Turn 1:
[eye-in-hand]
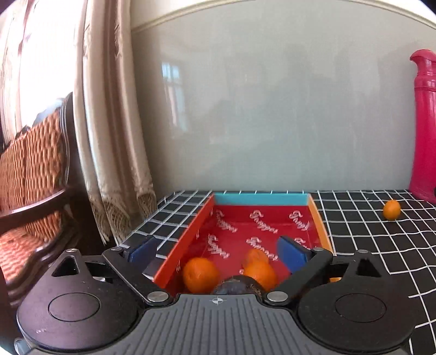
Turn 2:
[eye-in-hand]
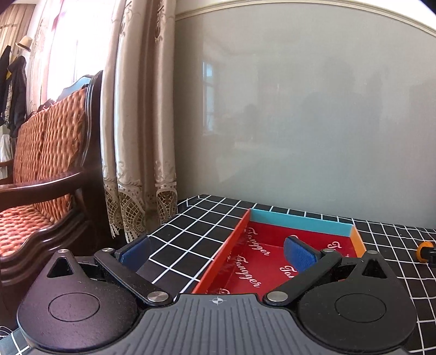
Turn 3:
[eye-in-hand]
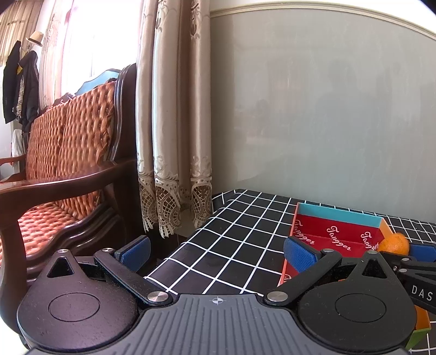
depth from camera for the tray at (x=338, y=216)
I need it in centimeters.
Roughly 30.1 cm.

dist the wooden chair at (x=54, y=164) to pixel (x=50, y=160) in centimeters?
They're about 11.1 cm apart.

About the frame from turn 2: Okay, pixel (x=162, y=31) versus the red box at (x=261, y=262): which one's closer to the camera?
Pretty sure it's the red box at (x=261, y=262).

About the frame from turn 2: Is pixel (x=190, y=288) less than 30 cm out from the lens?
Yes.

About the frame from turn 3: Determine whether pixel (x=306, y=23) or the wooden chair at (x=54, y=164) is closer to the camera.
Pixel (x=306, y=23).

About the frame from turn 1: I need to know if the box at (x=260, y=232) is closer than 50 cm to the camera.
Yes.

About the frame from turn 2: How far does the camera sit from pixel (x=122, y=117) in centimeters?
43.2 cm.

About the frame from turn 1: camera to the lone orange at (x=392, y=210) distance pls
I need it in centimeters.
The camera is 27.1 cm from the lone orange at (x=392, y=210).

